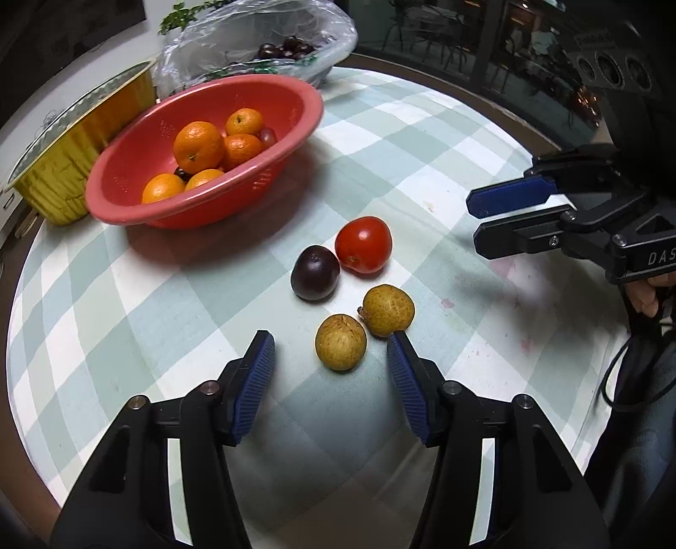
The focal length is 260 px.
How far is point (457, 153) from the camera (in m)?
0.23
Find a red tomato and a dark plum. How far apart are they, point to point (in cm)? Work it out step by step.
Red tomato: pixel (363, 244), depth ≈ 13.6 cm
Dark plum: pixel (314, 272), depth ≈ 13.1 cm
Difference across the image ≈ 2.9 cm
Depth difference = 13.6 - 13.1 = 0.5 cm
Distance = √(difference across the image² + depth difference²) = √(2.9² + 0.5²) = 2.9 cm
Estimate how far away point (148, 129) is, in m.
0.18
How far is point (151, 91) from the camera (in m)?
0.18
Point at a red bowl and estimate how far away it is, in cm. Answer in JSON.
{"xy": [140, 143], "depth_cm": 17.6}
